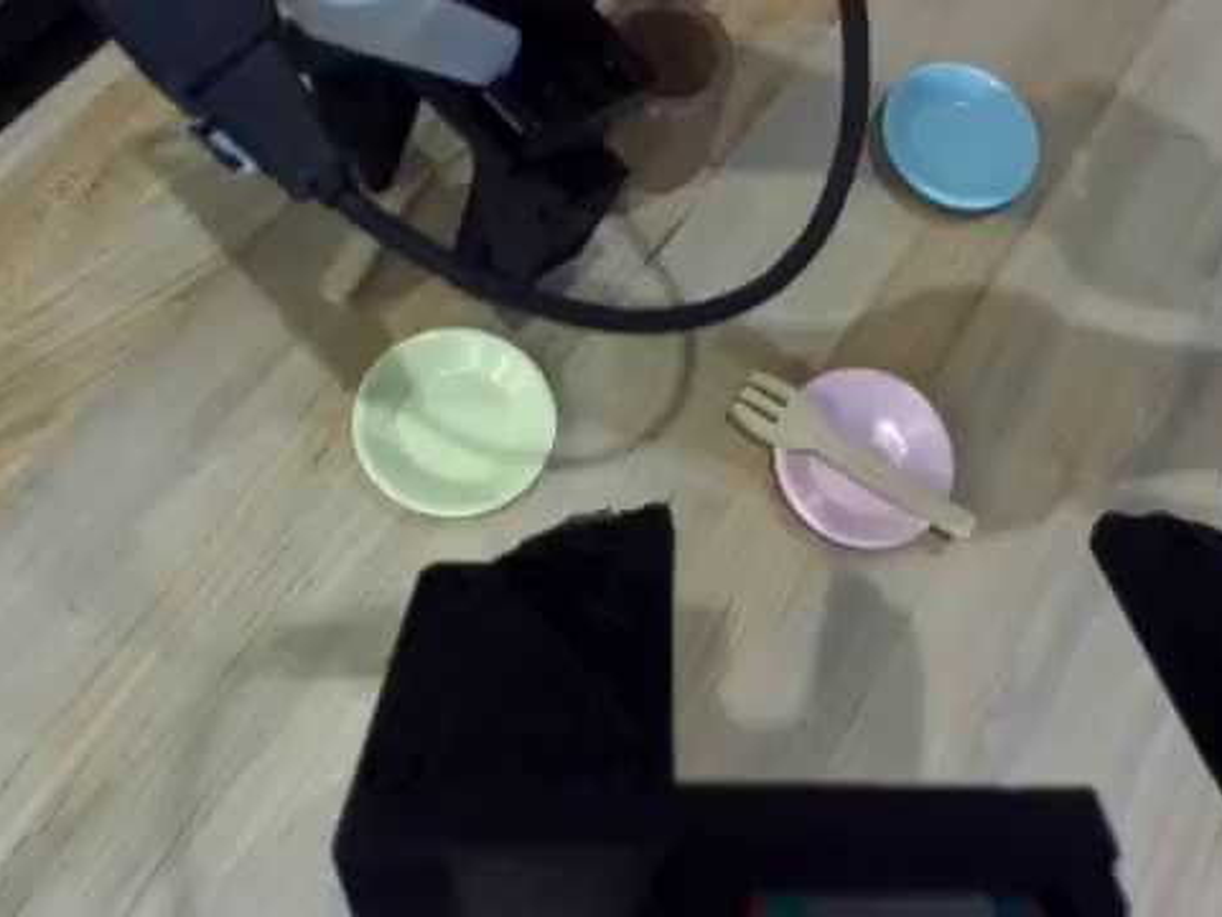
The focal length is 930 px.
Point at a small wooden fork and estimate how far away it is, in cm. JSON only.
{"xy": [851, 459], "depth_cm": 38.7}
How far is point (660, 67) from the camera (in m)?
0.395
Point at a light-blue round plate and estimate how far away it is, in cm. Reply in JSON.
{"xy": [961, 133], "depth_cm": 45.2}
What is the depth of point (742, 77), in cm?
44.7
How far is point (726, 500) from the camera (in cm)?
39.2
